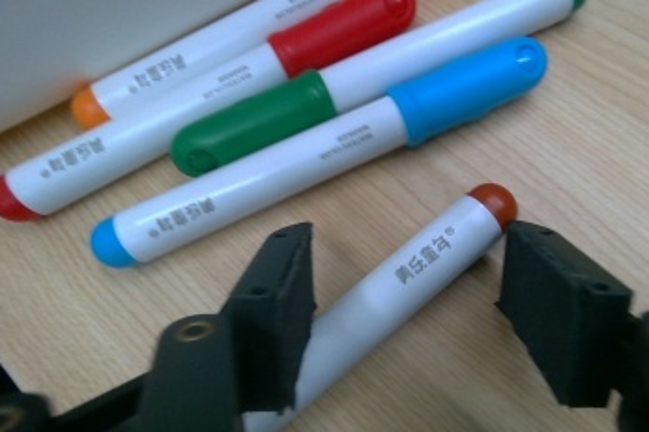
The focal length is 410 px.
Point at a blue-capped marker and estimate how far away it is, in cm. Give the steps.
Position in the image: (449, 96)
Endpoints: (96, 253), (544, 54)
Span in the image = √((544 - 96)² + (253 - 54)²) = 490 px
True span ≈ 13.1 cm
Depth = focal length · true span / span in the image = 410 · 13.1 / 490 = 11.0 cm
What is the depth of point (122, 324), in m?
0.11
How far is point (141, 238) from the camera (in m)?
0.10
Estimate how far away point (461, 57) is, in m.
0.12
